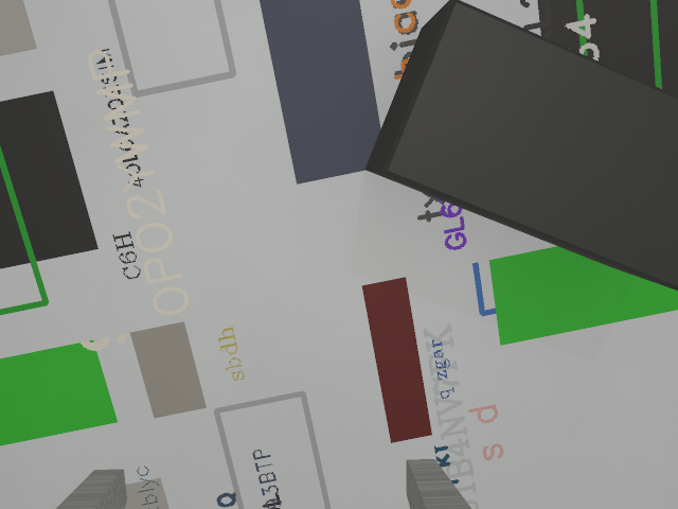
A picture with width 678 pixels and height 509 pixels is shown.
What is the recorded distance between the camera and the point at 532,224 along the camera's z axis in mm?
113

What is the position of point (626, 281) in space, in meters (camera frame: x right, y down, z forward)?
(0.080, 0.008, 0.148)

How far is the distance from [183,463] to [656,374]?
14.0 cm

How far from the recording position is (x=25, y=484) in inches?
5.67

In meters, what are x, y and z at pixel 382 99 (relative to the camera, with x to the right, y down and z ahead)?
(0.011, -0.040, 0.132)

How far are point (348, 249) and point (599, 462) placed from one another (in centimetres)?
10.1

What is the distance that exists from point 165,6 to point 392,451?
0.444 ft

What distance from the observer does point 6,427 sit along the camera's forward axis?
14.0 cm

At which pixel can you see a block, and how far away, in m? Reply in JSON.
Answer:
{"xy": [559, 145], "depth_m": 0.111}

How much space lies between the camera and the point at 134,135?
12.8 centimetres

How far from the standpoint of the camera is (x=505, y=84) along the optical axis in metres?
0.107

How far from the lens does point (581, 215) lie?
0.374 feet

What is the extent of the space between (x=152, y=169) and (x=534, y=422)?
0.427 feet

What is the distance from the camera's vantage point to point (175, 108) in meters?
0.128

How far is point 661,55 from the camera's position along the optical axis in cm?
13.7
